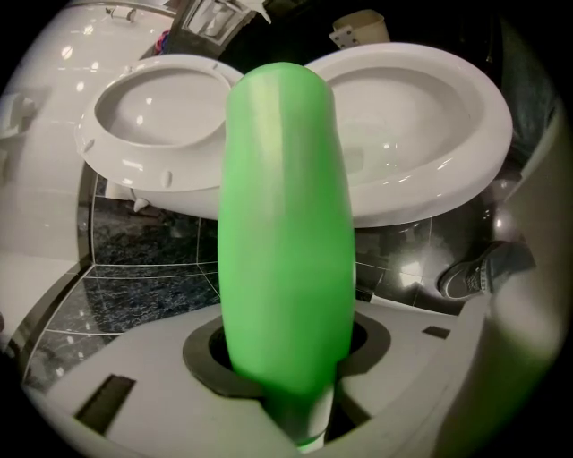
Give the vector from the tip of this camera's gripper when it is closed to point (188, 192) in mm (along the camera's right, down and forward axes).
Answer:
(-202, -117, 125)

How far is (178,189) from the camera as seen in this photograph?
211mm

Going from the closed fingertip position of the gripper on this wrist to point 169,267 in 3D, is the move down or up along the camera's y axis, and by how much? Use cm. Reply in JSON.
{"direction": "down", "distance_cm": 10.4}

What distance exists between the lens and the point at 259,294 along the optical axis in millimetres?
45

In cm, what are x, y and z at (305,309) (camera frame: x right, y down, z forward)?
(0.8, 3.2, 4.4)

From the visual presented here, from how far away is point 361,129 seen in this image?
11.16 inches

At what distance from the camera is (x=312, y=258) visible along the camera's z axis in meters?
0.046

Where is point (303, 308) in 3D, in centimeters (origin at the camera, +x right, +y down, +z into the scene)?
(0.7, 3.1, 4.4)

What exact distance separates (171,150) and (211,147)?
75 mm

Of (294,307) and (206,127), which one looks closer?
(294,307)

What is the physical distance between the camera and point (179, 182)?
20.9 centimetres

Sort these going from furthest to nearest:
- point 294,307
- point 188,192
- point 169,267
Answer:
point 169,267 > point 188,192 > point 294,307

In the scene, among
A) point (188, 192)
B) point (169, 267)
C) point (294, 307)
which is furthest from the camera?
point (169, 267)

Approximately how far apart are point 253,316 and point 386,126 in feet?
1.439

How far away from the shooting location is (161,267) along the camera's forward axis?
0.362m

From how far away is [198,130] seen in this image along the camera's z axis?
0.240 m

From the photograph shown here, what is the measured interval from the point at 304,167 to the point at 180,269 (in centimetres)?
56.8

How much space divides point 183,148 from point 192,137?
8.3 cm

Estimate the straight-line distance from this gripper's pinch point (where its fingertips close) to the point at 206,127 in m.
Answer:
0.364

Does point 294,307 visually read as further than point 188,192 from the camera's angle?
No

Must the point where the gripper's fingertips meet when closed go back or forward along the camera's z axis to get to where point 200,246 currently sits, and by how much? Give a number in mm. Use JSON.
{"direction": "forward", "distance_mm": 394}

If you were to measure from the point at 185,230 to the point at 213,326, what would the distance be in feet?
1.743

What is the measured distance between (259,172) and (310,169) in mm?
19

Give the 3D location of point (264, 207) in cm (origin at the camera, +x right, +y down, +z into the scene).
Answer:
(-0.7, -0.6, 4.6)

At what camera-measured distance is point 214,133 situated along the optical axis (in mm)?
212

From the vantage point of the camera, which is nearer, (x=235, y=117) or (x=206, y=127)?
(x=235, y=117)

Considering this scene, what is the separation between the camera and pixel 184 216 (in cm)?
44.8
